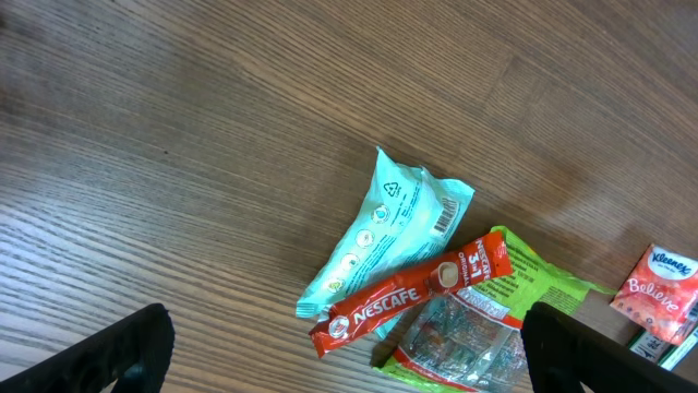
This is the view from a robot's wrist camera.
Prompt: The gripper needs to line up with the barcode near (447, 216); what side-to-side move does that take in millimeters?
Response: 67 millimetres right

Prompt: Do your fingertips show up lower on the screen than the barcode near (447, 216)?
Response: yes

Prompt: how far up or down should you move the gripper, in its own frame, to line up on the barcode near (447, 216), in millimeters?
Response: 46 millimetres down

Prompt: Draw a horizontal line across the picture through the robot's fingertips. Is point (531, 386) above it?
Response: no

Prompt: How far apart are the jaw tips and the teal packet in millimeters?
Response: about 139 millimetres

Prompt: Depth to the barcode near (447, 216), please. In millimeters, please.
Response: about 241 millimetres

